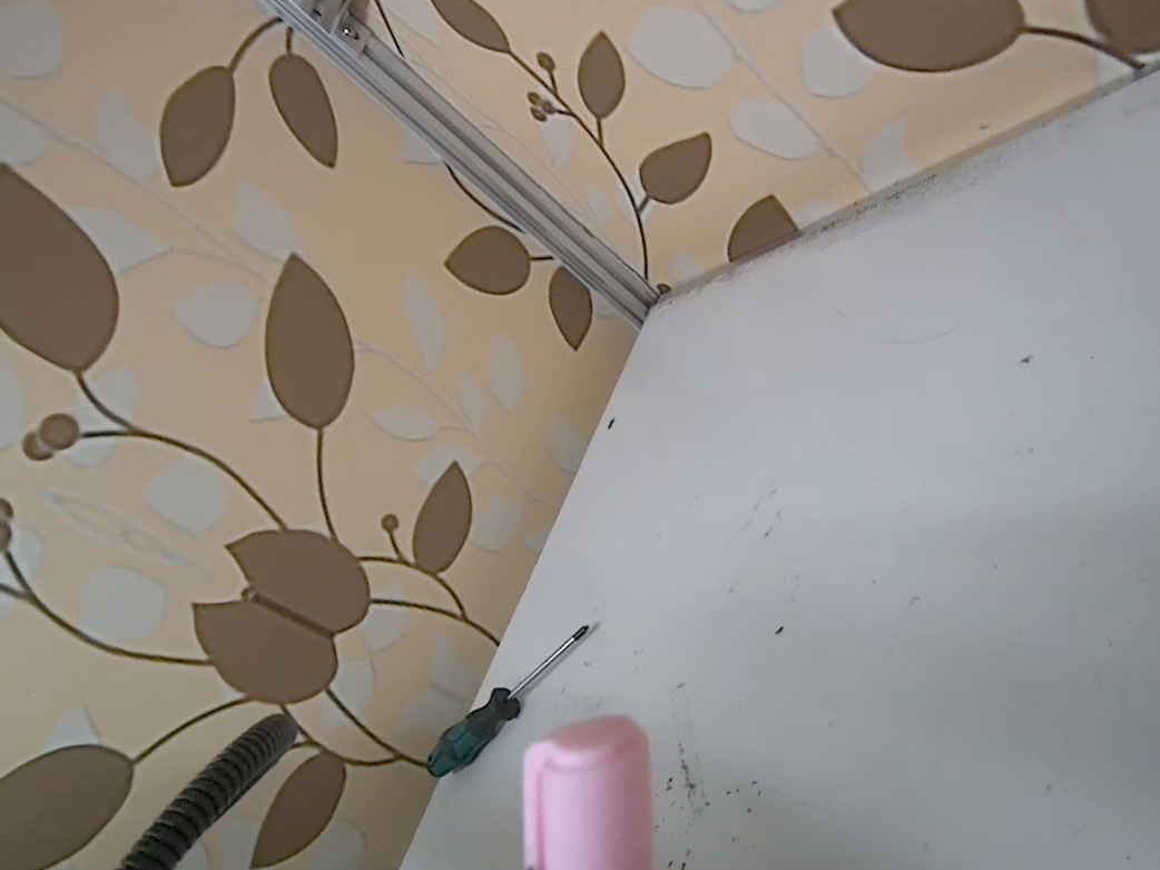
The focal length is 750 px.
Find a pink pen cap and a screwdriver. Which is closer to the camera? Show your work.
Pink pen cap: pixel (588, 769), depth ≈ 8.1 cm
Screwdriver: pixel (470, 737), depth ≈ 64.1 cm
Compare the depths: 8.1 < 64.1
Answer: pink pen cap
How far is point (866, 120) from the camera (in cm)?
56.6
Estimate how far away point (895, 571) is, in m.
0.396
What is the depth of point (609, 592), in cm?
61.3
